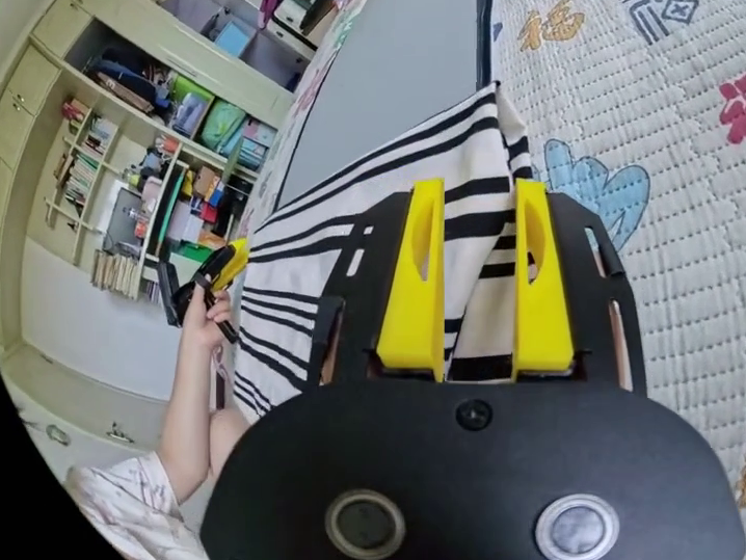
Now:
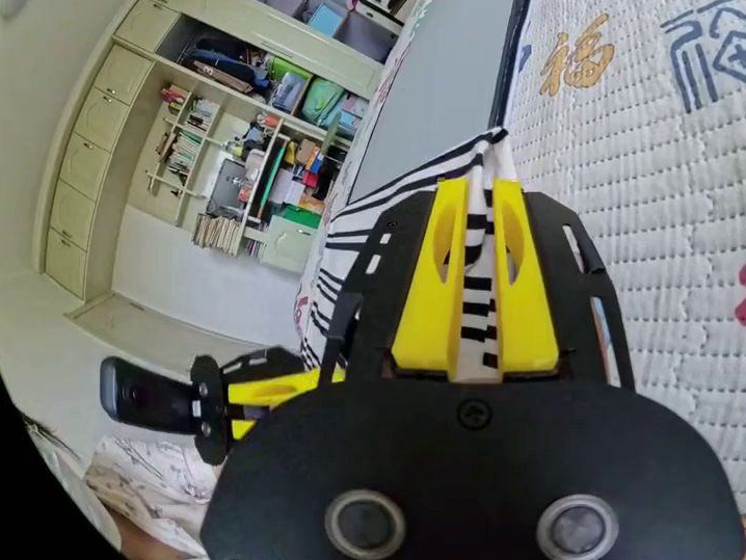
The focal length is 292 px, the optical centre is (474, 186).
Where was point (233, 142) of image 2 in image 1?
[129, 170]
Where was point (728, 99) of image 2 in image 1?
[677, 32]
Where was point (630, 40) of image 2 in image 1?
[595, 8]
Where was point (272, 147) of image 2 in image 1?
[170, 175]
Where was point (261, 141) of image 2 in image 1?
[158, 169]
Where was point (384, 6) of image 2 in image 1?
[296, 26]
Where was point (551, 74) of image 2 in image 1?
[529, 36]
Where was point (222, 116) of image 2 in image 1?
[120, 139]
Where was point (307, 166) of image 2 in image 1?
[205, 198]
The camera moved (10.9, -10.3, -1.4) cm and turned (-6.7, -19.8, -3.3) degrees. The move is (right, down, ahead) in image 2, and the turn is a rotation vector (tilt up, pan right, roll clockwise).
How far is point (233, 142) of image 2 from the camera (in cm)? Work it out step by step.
Same point in image 1: (129, 170)
Lens distortion: too large to triangulate
Estimated depth ≈ 296.0 cm
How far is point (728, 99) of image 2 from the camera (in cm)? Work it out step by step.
Same point in image 1: (677, 32)
Lens distortion: too large to triangulate
Estimated depth ≈ 13.9 cm
